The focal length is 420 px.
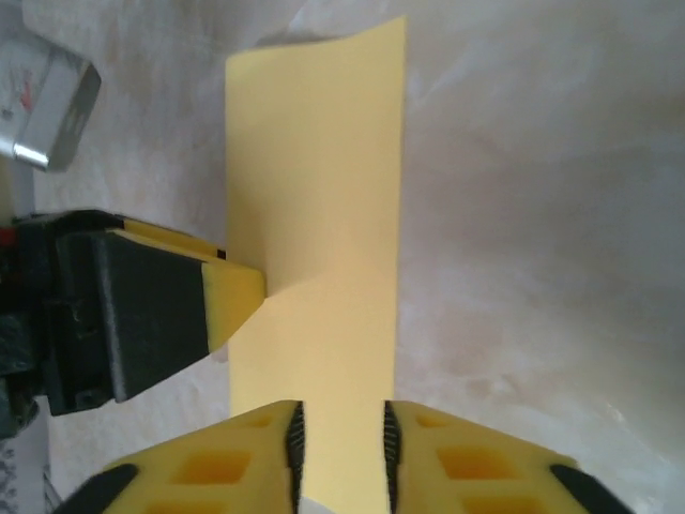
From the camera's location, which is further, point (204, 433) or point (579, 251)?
point (579, 251)

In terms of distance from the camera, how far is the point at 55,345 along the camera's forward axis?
5.56 inches

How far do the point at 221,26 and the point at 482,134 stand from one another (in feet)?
0.566

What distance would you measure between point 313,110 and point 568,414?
0.145 metres

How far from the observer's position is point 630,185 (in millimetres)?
102

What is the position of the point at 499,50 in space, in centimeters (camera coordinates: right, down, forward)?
(4.6, -6.2, 12.2)

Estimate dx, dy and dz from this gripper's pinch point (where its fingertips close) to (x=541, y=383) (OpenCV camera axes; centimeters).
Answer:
(5.6, -0.1, 2.6)

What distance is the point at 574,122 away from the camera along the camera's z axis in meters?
0.110

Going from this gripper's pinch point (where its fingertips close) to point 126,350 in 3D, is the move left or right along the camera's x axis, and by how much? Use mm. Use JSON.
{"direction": "left", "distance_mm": 76}

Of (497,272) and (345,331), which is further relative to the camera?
(345,331)

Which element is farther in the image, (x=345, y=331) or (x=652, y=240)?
(x=345, y=331)

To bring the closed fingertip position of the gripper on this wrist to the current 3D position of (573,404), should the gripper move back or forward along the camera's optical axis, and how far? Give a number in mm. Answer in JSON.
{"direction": "forward", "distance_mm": 20}

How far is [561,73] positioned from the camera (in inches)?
4.38

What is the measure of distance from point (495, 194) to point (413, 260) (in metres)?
0.036

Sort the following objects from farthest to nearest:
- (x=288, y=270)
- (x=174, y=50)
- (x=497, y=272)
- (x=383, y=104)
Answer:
1. (x=174, y=50)
2. (x=288, y=270)
3. (x=383, y=104)
4. (x=497, y=272)

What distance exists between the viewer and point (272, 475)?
0.067 meters

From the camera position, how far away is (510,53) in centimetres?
12.0

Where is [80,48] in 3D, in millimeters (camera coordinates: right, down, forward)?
(-256, -208, 407)

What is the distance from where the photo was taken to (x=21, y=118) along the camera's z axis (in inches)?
5.52

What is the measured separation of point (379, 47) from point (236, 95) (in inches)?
3.81

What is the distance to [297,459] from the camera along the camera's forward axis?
0.305ft

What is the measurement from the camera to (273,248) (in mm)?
203

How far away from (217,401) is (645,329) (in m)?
0.220

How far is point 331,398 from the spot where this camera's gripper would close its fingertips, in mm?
90

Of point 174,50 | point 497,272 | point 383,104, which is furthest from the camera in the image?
point 174,50

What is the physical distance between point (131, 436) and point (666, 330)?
39.0 centimetres

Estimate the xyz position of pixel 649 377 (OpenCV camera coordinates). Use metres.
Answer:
(0.074, 0.028, 0.101)
